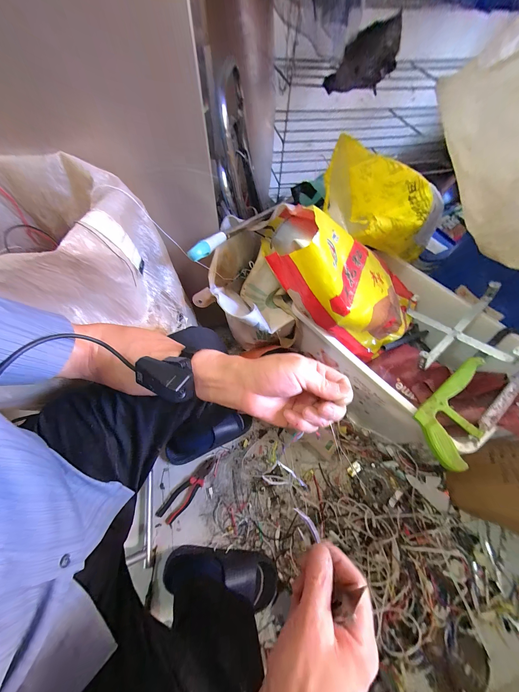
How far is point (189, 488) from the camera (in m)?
0.652
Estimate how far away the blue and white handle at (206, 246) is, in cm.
44.4
